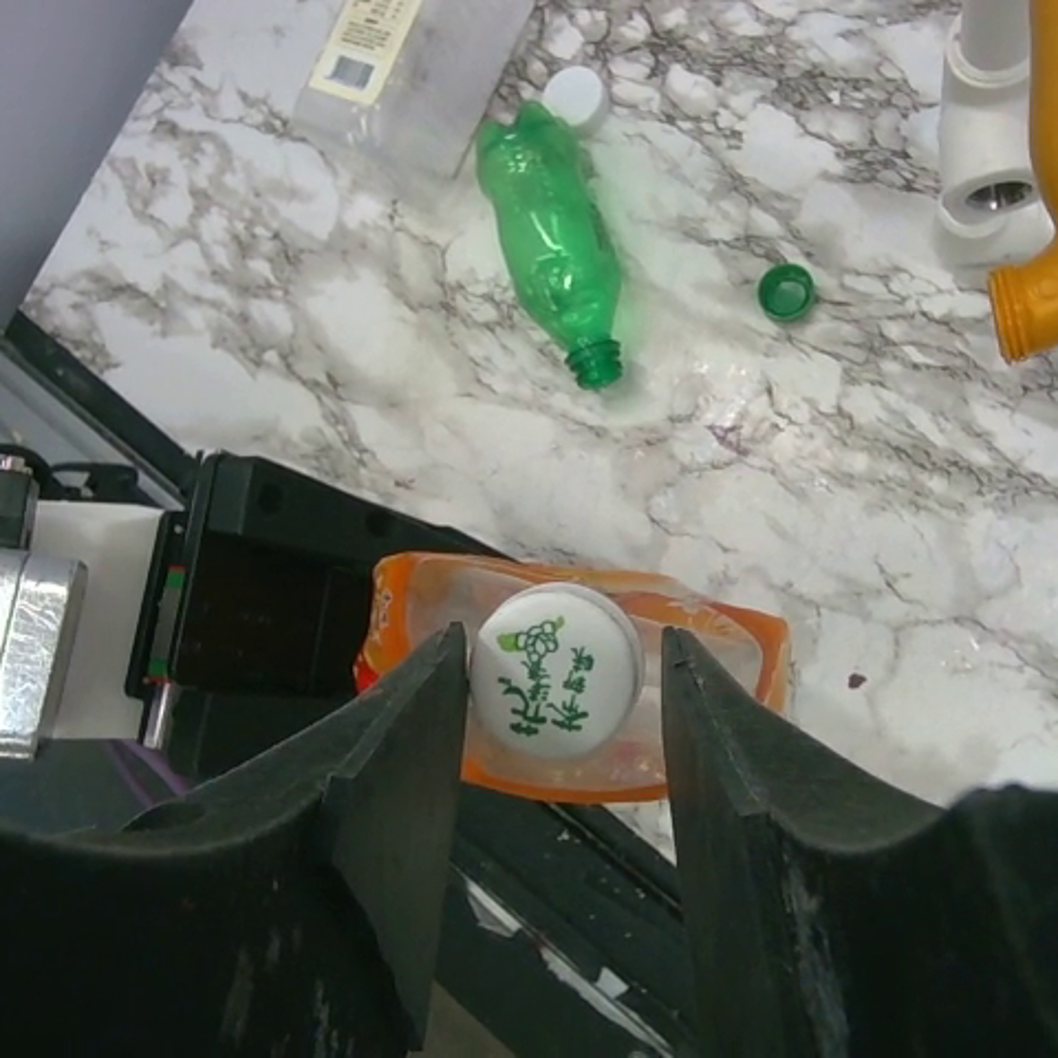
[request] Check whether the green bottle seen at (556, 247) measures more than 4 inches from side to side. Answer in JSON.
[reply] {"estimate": false}
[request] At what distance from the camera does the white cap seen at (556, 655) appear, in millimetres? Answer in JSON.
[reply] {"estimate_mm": 147}
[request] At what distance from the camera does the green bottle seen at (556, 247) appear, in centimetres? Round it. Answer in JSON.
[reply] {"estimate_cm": 46}
